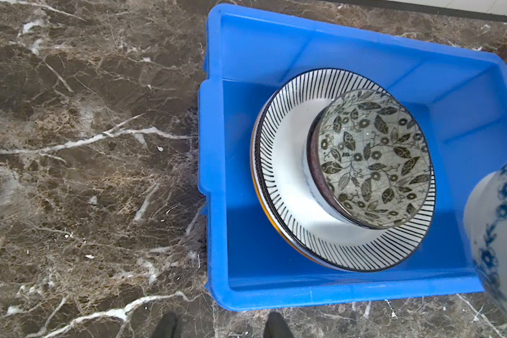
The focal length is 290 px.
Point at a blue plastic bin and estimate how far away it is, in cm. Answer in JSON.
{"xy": [452, 85], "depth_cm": 38.2}
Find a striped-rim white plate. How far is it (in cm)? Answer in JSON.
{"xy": [343, 246], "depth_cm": 28.7}
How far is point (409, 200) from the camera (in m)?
0.26
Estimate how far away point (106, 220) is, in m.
0.28
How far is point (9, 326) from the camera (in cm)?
24.2
